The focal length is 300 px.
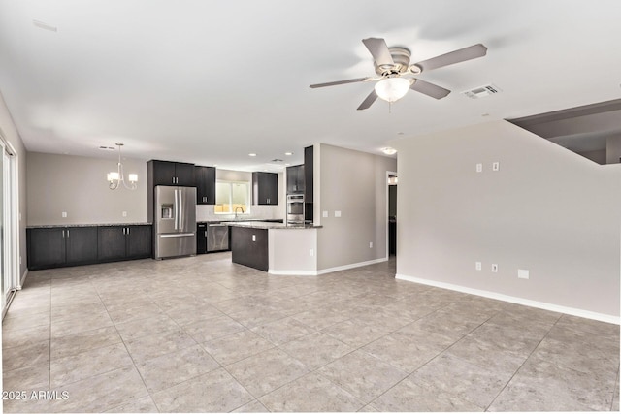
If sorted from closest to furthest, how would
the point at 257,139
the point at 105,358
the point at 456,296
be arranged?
the point at 105,358, the point at 456,296, the point at 257,139

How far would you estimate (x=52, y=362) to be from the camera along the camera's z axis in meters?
2.45

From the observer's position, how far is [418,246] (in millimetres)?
5031

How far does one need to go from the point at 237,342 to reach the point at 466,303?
9.54 feet

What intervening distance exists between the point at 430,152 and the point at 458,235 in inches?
53.4

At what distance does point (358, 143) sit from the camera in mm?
5555

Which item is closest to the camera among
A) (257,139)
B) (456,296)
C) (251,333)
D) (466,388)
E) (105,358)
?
(466,388)

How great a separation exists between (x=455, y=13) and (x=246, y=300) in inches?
147

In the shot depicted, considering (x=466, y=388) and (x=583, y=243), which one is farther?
(x=583, y=243)

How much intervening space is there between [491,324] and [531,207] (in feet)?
5.38

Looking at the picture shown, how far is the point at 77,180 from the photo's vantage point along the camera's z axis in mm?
6840

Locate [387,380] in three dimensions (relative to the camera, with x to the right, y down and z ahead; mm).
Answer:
(555, 1250, 2193)

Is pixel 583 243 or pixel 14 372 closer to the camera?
pixel 14 372

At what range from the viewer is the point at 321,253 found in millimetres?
5668

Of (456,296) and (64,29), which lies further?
(456,296)

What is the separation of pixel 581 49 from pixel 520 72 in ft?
1.39

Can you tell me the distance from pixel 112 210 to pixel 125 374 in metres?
6.14

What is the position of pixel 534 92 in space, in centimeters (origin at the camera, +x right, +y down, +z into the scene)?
(229, -117, 312)

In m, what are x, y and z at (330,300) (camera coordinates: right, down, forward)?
(0.27, 1.24, 4.07)

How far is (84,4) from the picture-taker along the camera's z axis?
1.77 meters

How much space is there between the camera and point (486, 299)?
163 inches

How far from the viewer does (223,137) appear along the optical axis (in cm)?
506

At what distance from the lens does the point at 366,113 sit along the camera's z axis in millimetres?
3844
